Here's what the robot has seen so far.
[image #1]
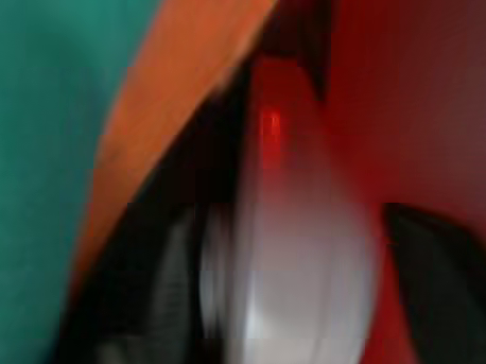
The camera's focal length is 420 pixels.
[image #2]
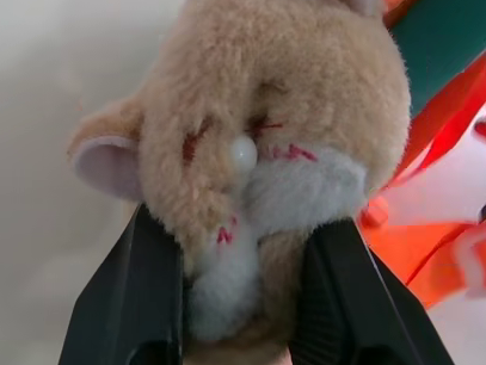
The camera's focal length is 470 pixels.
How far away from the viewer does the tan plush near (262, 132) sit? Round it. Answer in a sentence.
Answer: I'd say 3 inches.
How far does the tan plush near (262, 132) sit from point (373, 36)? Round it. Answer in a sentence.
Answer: I'd say 1 inch.
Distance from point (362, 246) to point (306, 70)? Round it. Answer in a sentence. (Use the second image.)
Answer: The distance is about 1 inch.
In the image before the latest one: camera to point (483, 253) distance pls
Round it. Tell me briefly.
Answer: 3 inches.
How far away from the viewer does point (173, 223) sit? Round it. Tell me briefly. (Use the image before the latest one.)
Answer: Estimated at 3 inches.
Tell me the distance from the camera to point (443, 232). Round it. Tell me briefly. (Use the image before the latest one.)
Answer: Maybe 3 inches.
